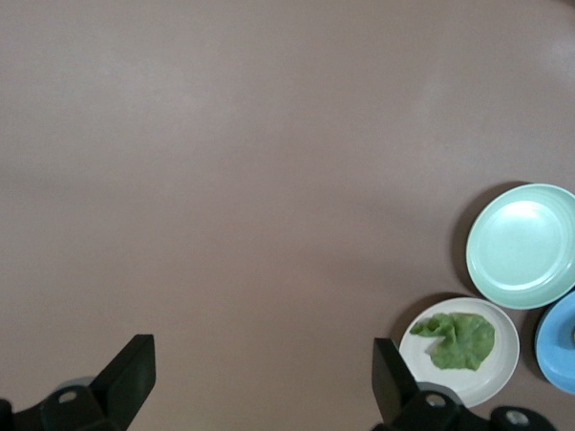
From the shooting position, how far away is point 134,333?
59.7cm

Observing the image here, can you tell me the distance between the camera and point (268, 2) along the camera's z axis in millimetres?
510

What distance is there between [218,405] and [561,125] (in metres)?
0.70

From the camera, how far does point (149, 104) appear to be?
531 millimetres

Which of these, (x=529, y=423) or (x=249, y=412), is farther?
(x=249, y=412)

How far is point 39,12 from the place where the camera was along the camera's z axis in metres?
0.51

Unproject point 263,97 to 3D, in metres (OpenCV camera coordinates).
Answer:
(-0.035, -0.169, 0.534)

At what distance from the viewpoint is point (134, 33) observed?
0.51 meters

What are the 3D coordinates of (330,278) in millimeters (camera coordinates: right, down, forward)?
(67, 100, 589)

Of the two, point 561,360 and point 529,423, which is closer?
point 529,423

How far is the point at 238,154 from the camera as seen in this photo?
1.798ft

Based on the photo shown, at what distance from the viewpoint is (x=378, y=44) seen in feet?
1.72

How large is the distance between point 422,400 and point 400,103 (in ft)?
1.65

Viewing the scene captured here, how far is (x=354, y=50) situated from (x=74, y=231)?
49.8 centimetres

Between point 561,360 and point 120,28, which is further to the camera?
point 561,360

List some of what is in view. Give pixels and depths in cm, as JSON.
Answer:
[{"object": "beige plate", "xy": [484, 379], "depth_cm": 61.9}, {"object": "lettuce", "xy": [457, 337], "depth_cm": 59.7}]

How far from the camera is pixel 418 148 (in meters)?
0.55

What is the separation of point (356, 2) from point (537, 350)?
60.8 cm
